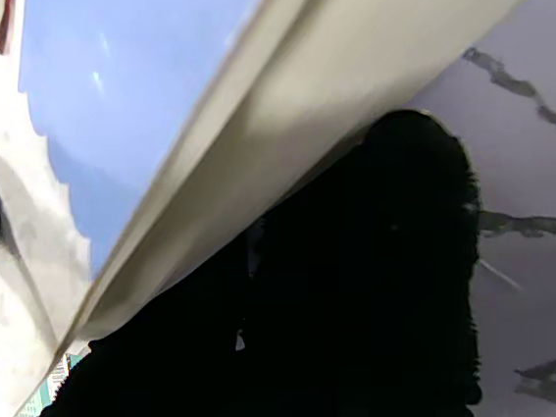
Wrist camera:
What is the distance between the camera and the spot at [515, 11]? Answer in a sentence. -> From the look of it, the spot at [515, 11] is 0.10 m from the camera.
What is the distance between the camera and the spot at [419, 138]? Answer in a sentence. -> From the look of it, the spot at [419, 138] is 0.08 m from the camera.
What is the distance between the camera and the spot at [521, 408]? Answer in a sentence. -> From the look of it, the spot at [521, 408] is 0.10 m from the camera.
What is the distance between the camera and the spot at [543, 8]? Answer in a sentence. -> From the look of it, the spot at [543, 8] is 0.09 m from the camera.
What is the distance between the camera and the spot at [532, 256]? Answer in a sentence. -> From the look of it, the spot at [532, 256] is 0.10 m from the camera.
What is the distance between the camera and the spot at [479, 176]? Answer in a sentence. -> From the look of it, the spot at [479, 176] is 0.10 m from the camera.
